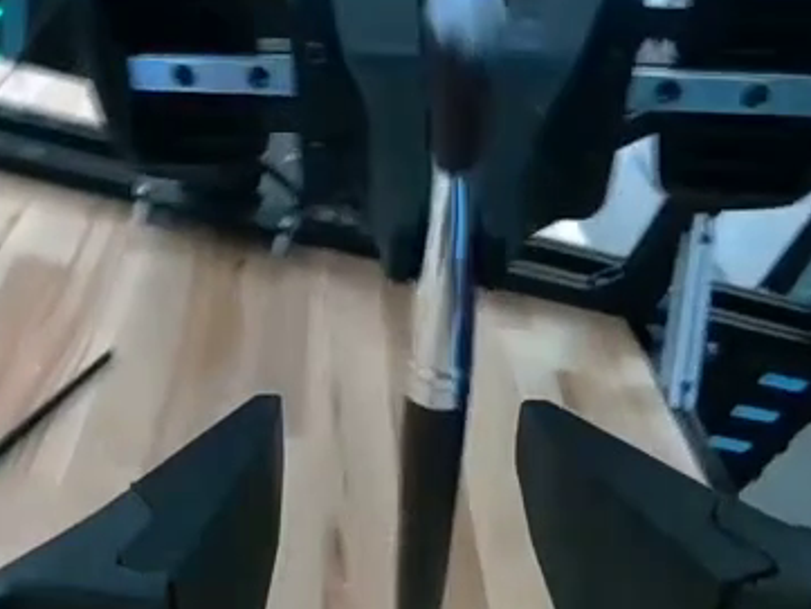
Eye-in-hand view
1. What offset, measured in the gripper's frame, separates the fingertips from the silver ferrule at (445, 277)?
0.6 centimetres right, then 1.8 centimetres up, then 2.1 centimetres forward
